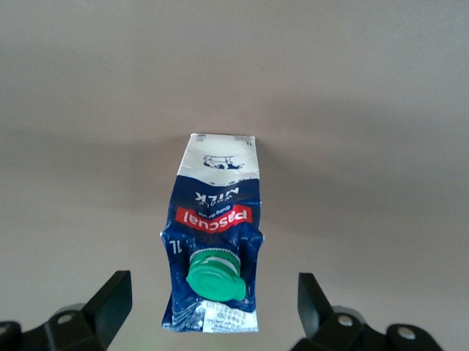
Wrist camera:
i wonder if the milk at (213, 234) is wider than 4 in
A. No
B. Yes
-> A
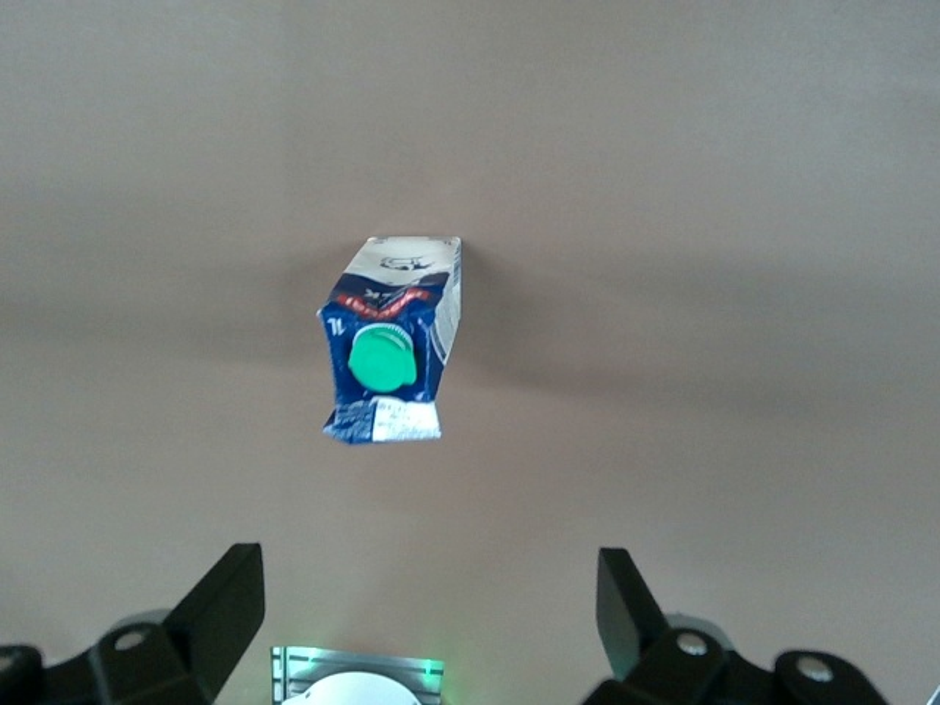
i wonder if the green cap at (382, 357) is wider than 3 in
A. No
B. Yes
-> A
